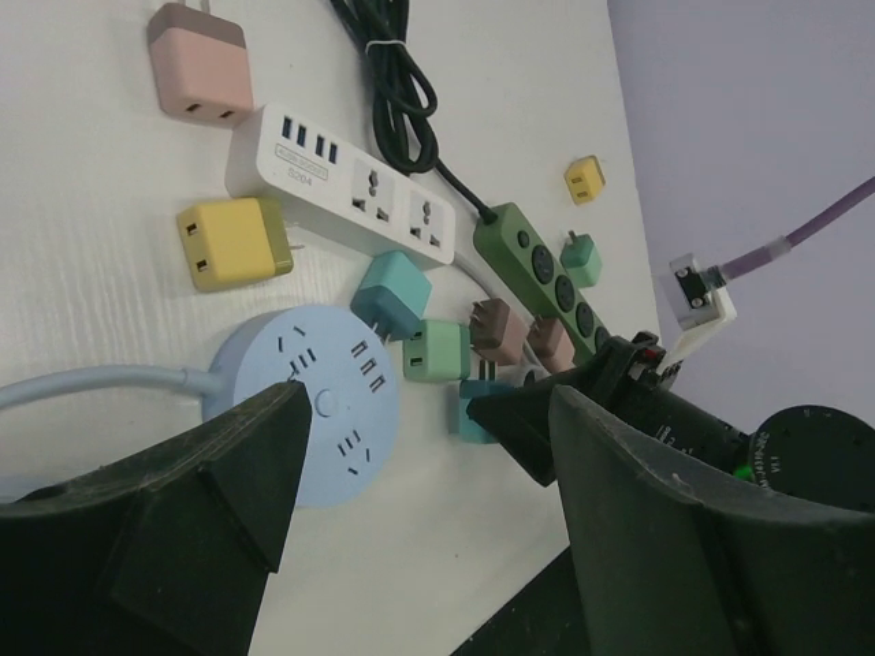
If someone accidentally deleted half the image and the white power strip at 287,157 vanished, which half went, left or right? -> Left.
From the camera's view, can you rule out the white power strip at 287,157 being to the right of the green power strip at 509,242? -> Yes.
